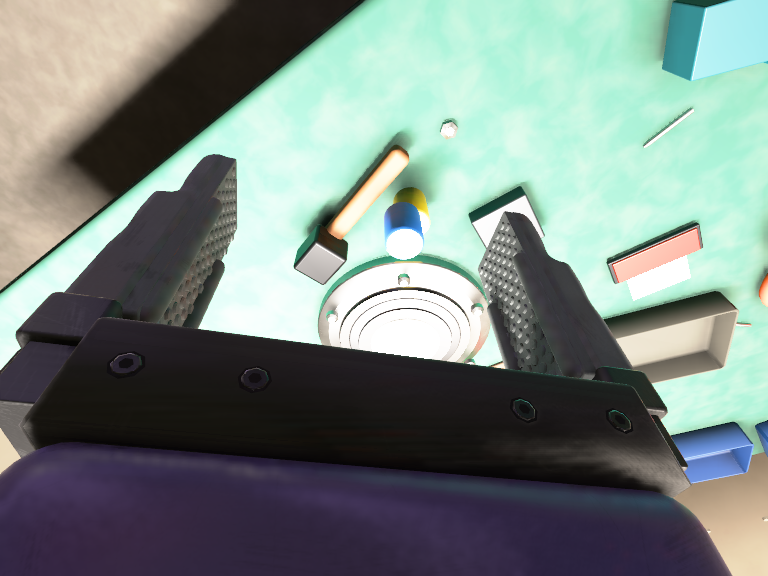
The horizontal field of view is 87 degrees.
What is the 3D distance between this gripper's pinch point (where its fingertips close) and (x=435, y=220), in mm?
449

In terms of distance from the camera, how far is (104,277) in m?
0.08

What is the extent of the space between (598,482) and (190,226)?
101 mm

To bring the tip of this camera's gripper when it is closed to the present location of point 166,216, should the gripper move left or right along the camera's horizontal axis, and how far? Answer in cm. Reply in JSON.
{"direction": "left", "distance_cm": 4.9}

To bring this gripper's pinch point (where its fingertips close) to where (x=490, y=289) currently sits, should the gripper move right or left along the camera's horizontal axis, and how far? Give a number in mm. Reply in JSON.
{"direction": "right", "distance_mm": 45}

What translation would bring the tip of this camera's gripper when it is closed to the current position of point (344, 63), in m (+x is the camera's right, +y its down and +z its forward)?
(-0.039, -0.226, 0.305)

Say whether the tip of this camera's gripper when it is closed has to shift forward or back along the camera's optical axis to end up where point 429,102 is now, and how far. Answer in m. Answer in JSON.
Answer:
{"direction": "forward", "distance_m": 0.333}

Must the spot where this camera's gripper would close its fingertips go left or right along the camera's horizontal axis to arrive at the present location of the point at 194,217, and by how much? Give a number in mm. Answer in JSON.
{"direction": "left", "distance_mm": 44}

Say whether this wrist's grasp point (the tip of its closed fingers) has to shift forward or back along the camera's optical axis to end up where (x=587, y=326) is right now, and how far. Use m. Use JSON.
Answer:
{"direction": "back", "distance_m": 0.047}

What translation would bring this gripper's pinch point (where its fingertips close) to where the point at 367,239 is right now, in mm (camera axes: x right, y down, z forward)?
(-19, -47, 455)

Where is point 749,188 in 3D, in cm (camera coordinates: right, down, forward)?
(50.8, -13.8, 56.5)

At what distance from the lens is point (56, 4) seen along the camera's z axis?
40.08 inches

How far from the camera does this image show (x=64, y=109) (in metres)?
1.18

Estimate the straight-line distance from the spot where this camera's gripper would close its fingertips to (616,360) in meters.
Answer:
0.09

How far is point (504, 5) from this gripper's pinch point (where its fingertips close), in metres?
0.41

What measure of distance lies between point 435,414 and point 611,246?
661mm

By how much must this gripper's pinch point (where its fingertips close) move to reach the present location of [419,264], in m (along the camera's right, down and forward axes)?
(0.059, -0.010, 0.462)

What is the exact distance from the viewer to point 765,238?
2.032 ft

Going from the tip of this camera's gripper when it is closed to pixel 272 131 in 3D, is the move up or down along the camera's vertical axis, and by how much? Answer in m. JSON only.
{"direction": "up", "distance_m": 0.168}

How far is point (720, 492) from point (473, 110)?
2504mm
